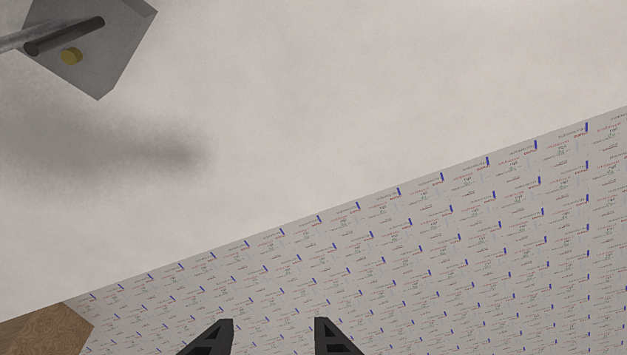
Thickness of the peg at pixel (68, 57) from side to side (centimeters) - 0.9 centimeters
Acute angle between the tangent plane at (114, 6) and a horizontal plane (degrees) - 0 degrees
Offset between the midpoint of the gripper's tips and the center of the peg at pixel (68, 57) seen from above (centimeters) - 14.0 centimeters
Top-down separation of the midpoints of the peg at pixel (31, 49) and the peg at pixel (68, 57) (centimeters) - 2.8 centimeters
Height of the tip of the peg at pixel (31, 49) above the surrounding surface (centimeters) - 6.1 centimeters
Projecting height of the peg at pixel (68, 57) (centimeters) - 0.7 centimeters
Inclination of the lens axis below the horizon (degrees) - 56 degrees
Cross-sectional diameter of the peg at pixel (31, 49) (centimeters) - 0.6 centimeters
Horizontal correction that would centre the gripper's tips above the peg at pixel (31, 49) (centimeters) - 13.2 centimeters
